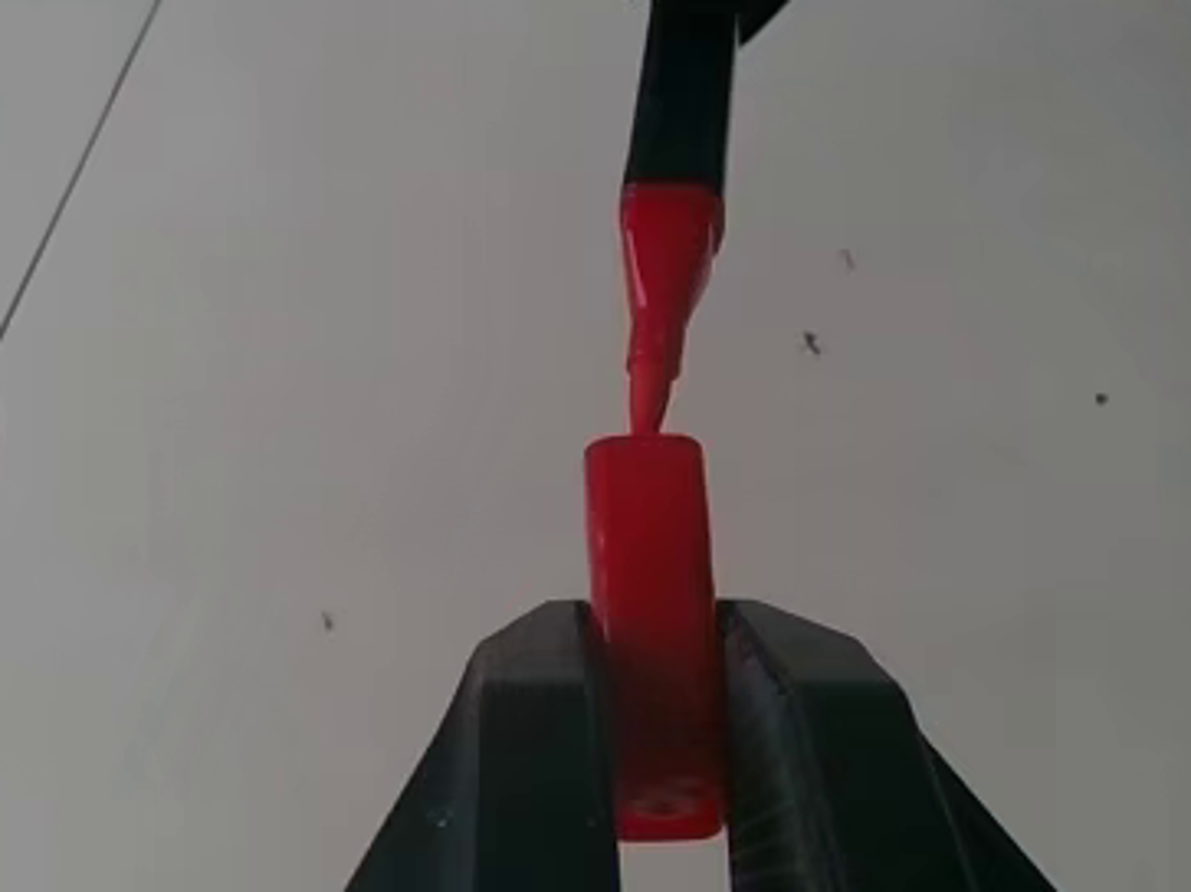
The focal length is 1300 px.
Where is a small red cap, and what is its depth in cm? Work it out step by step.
Location: (651, 568)
Opposite edges: (639, 438), (674, 837)
Size in the image = √((674 − 639)² + (837 − 438)²) = 401 px
Real size ≈ 3.2 cm
Depth = focal length × real size / size in the image = 1300 × 3.2 / 401 = 10.4 cm
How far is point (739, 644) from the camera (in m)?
0.09
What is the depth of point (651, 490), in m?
0.10
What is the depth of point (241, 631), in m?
0.22
